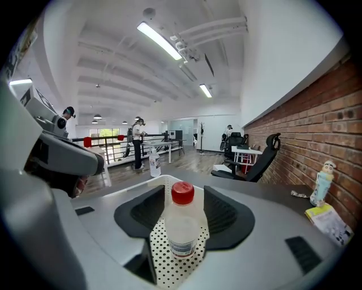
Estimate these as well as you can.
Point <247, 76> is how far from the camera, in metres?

1.5

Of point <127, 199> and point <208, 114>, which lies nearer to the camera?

point <127, 199>

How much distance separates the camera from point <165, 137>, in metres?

5.1

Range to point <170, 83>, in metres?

3.5

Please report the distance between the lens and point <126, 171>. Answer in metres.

2.2

